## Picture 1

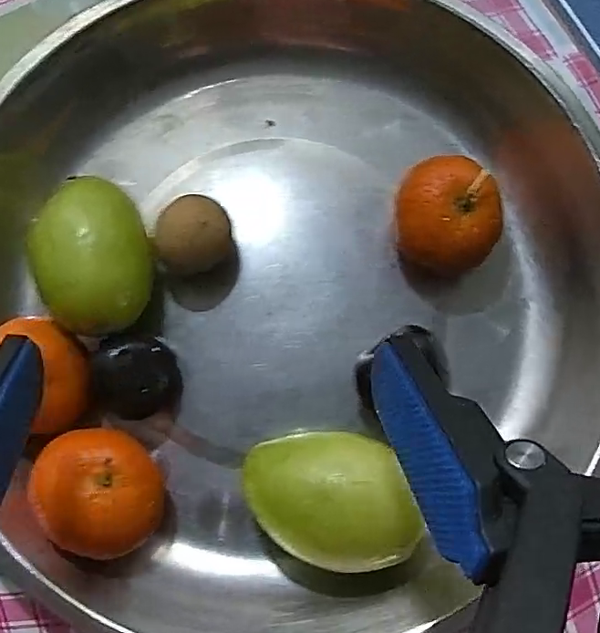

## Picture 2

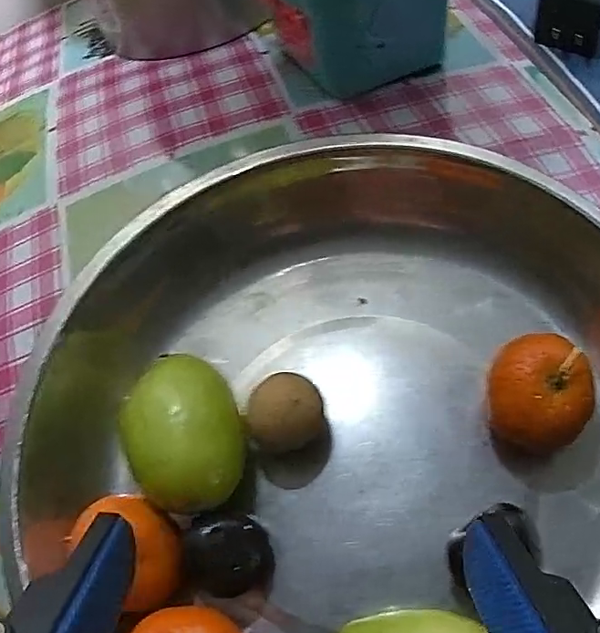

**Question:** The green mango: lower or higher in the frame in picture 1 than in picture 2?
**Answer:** higher

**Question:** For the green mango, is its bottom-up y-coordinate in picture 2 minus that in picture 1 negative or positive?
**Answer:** negative

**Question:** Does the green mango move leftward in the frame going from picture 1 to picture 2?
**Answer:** no

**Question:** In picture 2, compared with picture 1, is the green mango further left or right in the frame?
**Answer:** right

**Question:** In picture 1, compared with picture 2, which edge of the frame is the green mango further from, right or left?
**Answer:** right

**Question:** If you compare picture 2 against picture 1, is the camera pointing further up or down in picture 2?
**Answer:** up

